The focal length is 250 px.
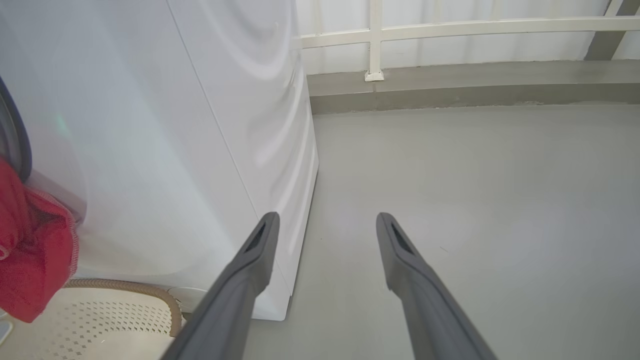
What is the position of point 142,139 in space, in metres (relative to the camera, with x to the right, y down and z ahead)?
(-0.122, -0.043, 0.169)

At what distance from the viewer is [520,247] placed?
1.553 ft

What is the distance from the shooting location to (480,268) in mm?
456

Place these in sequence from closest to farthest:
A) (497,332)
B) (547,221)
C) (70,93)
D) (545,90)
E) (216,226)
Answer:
(70,93), (216,226), (497,332), (547,221), (545,90)

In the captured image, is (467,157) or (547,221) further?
(467,157)

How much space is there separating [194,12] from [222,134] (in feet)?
0.302

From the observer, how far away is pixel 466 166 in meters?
0.665

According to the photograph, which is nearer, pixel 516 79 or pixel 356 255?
pixel 356 255

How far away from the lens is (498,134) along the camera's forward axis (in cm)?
75.6

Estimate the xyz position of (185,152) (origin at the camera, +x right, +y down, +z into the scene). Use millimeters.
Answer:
(-96, -35, 178)

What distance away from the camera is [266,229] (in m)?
0.095

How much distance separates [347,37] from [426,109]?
412mm

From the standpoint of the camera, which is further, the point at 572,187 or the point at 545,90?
the point at 545,90

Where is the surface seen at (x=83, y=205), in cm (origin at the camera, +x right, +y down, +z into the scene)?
(-24.3, 0.5, 24.8)

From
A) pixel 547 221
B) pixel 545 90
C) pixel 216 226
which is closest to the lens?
pixel 216 226

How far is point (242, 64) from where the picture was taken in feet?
0.846

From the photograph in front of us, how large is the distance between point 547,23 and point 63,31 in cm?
129.2

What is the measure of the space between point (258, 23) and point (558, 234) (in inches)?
25.87

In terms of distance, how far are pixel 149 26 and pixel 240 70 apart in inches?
4.71

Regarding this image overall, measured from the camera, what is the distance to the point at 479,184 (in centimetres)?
61.1

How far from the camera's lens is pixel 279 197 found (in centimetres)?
37.8

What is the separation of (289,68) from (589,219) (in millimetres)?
689

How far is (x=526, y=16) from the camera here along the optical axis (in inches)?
33.40
